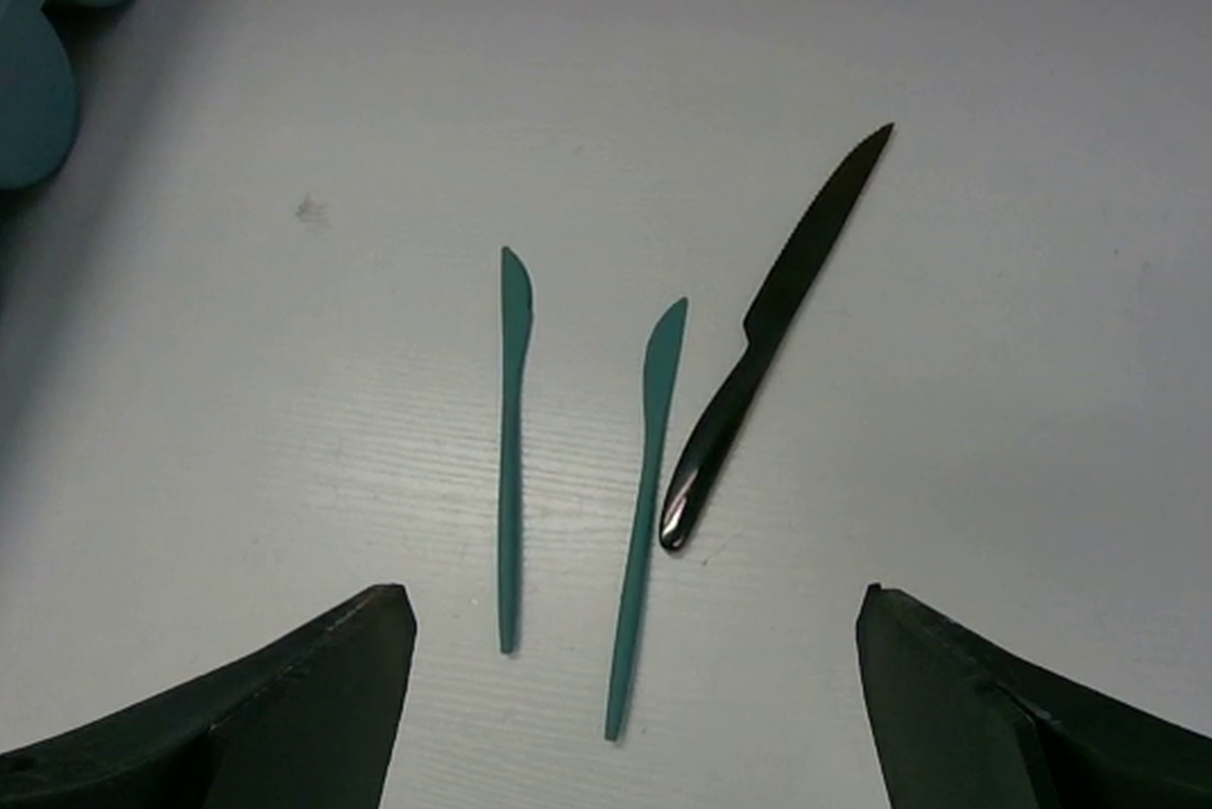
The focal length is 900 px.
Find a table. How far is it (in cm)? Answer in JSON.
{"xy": [1090, 282], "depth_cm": 35.7}
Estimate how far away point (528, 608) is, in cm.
36.1
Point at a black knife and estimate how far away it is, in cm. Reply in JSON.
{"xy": [773, 338], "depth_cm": 37.3}
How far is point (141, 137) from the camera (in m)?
0.484
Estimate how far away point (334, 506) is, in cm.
39.2
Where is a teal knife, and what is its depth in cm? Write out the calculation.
Location: (642, 520)
Opposite edges: (608, 739), (669, 309)
Size in the image = √((669 − 608)² + (739 − 309)²) = 434 px
True size ≈ 18.2 cm
Distance from the camera = focal length × true size / size in the image = 900 × 18.2 / 434 = 37.7 cm
